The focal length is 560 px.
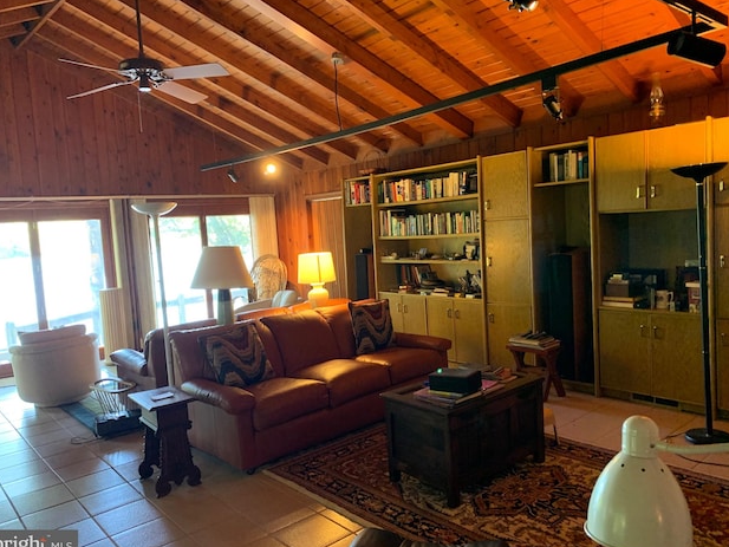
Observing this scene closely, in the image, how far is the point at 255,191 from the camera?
8.74 metres

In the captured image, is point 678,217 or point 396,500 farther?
point 678,217

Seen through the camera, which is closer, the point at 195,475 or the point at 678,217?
the point at 195,475

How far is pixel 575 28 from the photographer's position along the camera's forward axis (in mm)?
3960

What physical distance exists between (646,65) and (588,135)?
31.8 inches

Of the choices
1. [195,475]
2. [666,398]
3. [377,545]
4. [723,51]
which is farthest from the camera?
[666,398]

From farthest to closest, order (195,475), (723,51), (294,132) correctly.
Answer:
(294,132)
(195,475)
(723,51)

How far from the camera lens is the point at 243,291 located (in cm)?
882

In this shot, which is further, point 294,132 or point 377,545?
point 294,132

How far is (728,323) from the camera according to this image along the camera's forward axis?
4.07 m

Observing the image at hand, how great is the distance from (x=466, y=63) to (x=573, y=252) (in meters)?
1.93

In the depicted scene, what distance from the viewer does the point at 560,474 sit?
341 centimetres

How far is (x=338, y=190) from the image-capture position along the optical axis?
7900mm

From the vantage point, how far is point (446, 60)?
191 inches

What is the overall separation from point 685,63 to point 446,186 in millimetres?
2393

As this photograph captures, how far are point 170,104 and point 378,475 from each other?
609 cm

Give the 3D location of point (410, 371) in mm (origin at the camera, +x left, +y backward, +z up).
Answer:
(-385, -4699, -819)

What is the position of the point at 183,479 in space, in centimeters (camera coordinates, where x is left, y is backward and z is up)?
(117, -365, -134)

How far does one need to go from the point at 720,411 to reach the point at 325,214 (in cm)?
556

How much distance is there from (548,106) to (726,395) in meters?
2.47

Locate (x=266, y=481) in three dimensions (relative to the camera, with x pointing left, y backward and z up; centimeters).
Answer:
(63, -361, -134)

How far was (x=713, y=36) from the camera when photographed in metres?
3.96

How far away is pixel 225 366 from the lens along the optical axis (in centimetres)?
400
